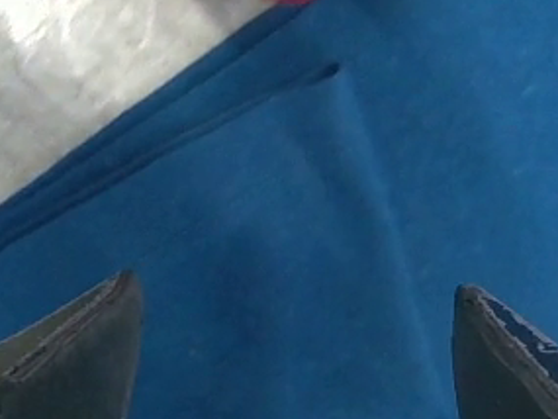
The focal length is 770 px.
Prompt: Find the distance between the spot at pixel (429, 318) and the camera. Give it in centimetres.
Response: 23.1 centimeters.

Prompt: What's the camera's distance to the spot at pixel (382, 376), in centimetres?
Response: 22.6 centimeters.

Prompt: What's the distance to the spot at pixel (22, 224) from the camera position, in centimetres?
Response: 18.0 centimeters.

